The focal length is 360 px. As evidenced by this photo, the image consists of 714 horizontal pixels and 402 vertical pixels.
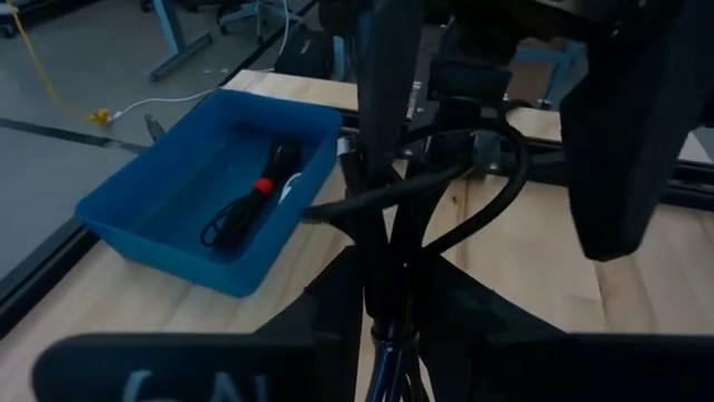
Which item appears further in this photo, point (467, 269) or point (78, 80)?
point (78, 80)

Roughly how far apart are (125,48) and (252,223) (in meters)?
3.200

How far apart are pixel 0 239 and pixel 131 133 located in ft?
2.622

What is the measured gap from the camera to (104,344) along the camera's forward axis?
0.112 ft

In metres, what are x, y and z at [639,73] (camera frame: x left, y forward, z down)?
(-0.079, 0.100, -0.036)

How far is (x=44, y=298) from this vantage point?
0.352 meters

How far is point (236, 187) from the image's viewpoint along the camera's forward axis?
0.471 m

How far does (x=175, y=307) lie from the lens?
348mm

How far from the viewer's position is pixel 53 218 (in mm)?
1542

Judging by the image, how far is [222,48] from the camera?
2898mm

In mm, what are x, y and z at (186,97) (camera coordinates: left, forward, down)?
(1092, 2325, -659)

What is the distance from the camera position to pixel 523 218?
1.447 ft

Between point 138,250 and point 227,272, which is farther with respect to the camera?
point 138,250

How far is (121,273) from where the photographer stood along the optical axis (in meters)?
0.373

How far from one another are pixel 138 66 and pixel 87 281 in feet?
9.258

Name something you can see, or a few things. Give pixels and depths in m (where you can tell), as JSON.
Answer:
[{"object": "red tie", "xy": [263, 185]}, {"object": "coil", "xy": [448, 213], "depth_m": 0.444}]

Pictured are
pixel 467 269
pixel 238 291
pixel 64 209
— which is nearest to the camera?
pixel 238 291

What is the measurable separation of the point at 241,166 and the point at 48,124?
2.262 meters
